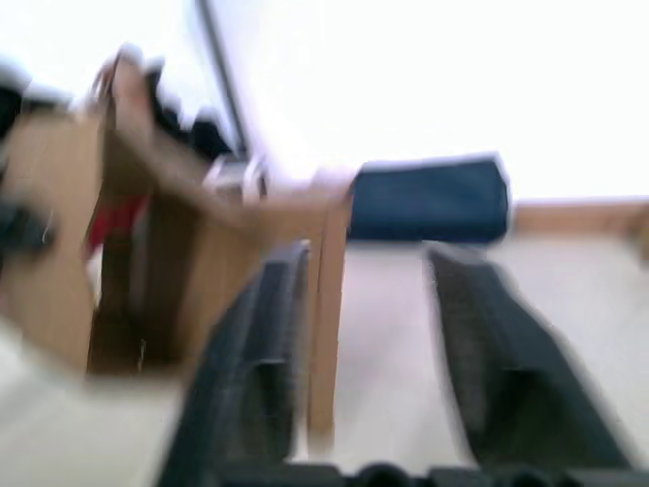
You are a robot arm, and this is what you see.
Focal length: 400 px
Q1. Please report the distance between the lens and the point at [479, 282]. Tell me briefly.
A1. Somewhere near 77 millimetres.

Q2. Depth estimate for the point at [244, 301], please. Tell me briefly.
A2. Approximately 75 millimetres.

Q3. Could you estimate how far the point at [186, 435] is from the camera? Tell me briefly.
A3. About 60 millimetres.

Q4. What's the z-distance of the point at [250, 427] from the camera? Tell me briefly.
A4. Depth: 70 millimetres.

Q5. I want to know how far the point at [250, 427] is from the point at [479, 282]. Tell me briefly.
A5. Around 50 millimetres.

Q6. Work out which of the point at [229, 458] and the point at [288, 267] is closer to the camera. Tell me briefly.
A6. The point at [229, 458] is nearer the lens.

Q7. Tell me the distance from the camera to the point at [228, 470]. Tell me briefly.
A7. It's about 57 millimetres away.

